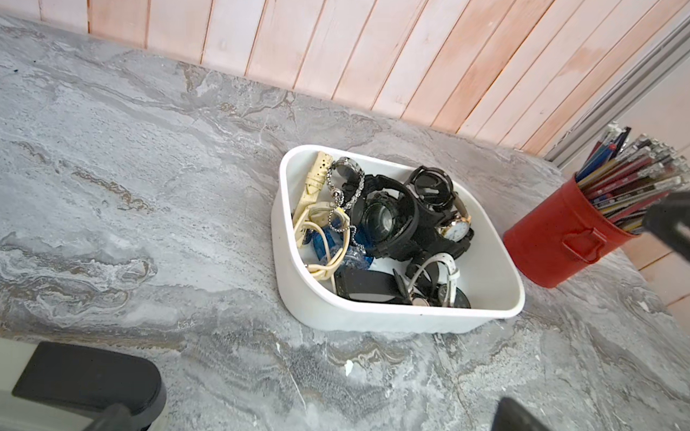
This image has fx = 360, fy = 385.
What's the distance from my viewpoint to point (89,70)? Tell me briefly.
Depth: 36 centimeters.
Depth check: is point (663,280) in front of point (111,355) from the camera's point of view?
Nope.
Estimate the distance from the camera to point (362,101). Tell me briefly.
Somewhere near 59 centimeters.
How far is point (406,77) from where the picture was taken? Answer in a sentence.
Point (406,77) sits about 59 centimeters away.
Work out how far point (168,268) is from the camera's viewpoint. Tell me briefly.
Approximately 28 centimeters.
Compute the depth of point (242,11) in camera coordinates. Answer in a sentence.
It's roughly 45 centimeters from the lens.
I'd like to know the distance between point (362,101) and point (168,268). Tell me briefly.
Straight line: 42 centimeters.
